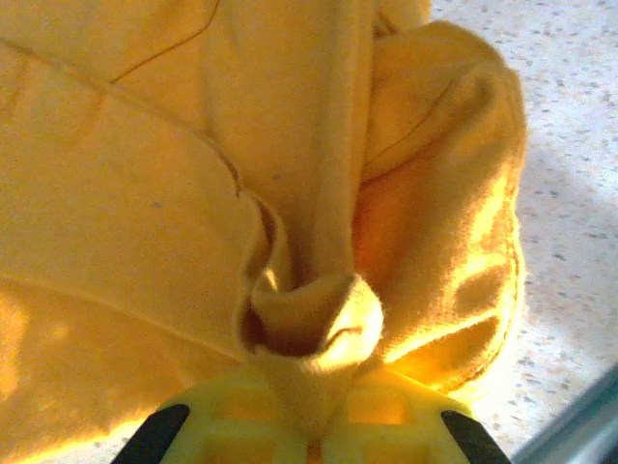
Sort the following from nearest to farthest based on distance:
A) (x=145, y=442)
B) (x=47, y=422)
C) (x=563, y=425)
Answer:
(x=145, y=442), (x=47, y=422), (x=563, y=425)

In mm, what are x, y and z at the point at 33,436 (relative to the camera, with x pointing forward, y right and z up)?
(148, -110, -81)

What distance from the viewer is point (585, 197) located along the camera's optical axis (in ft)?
0.611

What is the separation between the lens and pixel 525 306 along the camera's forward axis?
0.177 m

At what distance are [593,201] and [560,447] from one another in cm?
11.9

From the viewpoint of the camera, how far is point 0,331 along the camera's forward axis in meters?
0.151

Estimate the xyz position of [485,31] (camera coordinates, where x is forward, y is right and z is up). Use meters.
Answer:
(0.187, 0.089, 0.101)

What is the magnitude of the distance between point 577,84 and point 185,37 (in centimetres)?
19.6

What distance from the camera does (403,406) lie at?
6.7 centimetres

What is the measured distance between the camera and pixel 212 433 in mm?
58

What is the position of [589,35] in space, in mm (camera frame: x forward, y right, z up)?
(195, 147, 103)

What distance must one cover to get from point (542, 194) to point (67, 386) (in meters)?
0.231

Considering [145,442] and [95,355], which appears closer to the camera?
[145,442]

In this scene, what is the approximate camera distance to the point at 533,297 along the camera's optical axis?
0.178 meters

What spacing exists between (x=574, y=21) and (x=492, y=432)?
8.26 inches

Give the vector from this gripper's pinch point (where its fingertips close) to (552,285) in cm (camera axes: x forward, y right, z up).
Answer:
(8.7, 11.7, 0.8)

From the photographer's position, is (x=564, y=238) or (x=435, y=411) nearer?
(x=435, y=411)

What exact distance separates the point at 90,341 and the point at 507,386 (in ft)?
0.609

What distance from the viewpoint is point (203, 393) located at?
0.222ft

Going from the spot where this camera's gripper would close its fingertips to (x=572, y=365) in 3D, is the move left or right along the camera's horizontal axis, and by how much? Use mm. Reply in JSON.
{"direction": "right", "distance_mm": 124}

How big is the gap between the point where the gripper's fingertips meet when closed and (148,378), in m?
0.093

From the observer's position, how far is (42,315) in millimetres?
154

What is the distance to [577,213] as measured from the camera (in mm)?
185

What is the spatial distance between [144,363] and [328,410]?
0.118 meters

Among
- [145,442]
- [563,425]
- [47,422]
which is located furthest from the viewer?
[563,425]

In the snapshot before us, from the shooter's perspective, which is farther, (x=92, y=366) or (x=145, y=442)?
(x=92, y=366)

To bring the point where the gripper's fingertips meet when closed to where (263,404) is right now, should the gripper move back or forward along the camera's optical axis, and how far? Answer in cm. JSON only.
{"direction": "back", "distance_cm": 2.3}
